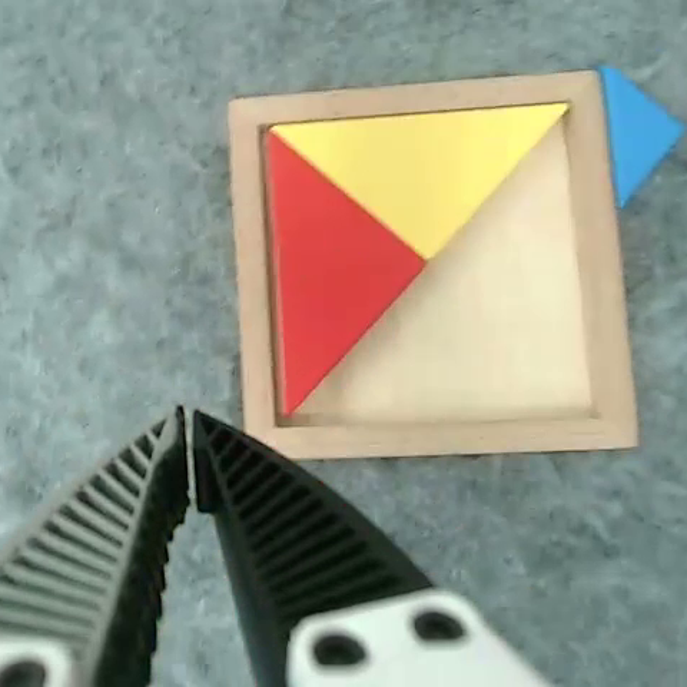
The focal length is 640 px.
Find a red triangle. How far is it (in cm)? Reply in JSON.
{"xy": [335, 274], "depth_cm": 20.0}
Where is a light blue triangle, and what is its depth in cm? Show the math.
Position in the image: (634, 122)
Edges: (610, 136), (683, 127)
Span in pixels = sqrt((683 - 610)^2 + (136 - 127)^2) = 74 px
True span: about 2.2 cm
Depth = focal length * true span / span in pixels = 640 * 2.2 / 74 = 19.0 cm
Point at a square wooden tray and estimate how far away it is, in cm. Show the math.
Position in the image: (606, 288)
Edges: (237, 287), (620, 258)
Span in pixels = sqrt((620 - 237)^2 + (287 - 258)^2) = 384 px
True span: about 11.5 cm
Depth = focal length * true span / span in pixels = 640 * 11.5 / 384 = 19.2 cm
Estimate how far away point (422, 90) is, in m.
0.20
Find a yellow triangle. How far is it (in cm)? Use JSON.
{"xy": [420, 156], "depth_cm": 20.1}
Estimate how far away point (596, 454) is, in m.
0.19
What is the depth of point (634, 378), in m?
0.19
